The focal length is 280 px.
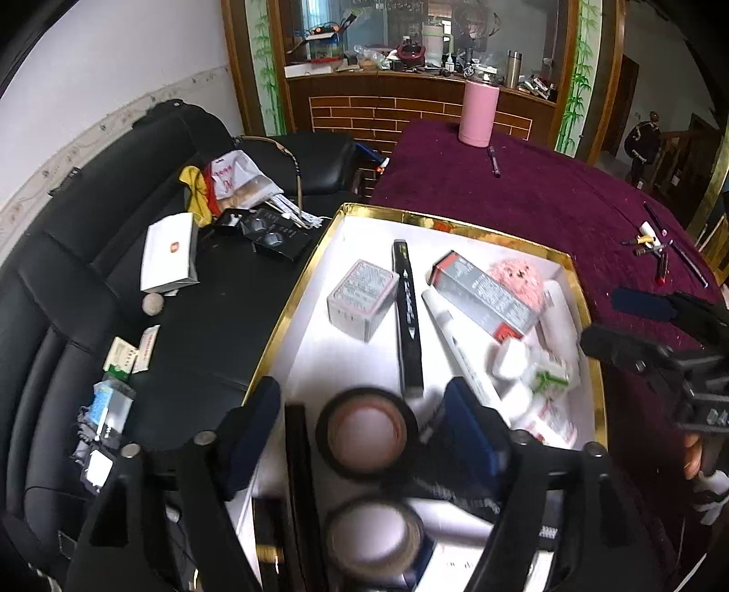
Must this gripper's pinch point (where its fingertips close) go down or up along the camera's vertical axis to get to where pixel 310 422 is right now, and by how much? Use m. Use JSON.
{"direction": "down", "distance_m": 0.038}

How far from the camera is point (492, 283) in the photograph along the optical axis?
0.206 metres

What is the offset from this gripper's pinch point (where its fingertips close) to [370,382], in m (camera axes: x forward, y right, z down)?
(0.051, 0.005, 0.016)

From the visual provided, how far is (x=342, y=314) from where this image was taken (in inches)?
7.64

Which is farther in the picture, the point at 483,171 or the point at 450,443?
the point at 483,171

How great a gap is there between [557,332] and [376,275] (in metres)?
0.155

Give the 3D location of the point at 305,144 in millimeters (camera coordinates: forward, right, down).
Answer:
(990, -238, -661)

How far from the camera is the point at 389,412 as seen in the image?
6.42 inches

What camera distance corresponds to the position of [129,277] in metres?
0.599

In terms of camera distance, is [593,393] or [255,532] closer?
[255,532]

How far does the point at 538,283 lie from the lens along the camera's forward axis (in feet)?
0.697

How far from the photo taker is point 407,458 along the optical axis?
142mm

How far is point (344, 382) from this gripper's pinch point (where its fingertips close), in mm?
54

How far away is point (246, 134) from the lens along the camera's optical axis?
47.03 inches

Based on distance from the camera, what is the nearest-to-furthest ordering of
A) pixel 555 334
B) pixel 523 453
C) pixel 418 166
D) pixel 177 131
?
1. pixel 523 453
2. pixel 555 334
3. pixel 418 166
4. pixel 177 131

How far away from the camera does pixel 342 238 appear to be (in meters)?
0.244

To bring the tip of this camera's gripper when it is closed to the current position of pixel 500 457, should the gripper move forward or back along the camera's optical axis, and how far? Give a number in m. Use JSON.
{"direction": "back", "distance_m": 0.068}

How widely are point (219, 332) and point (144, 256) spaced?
366 millimetres

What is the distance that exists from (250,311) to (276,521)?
59.1 centimetres

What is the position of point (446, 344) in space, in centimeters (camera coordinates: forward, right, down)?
(20.3, 6.2, 2.8)

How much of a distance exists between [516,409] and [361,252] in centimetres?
18.5

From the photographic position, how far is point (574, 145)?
947mm

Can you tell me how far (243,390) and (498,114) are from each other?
4.311ft

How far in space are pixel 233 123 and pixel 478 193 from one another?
140.5 cm

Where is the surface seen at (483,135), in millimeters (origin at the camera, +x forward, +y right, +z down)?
(448, 242, -343)

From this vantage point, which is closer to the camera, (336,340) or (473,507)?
(473,507)

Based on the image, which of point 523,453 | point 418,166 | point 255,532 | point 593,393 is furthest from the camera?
point 418,166
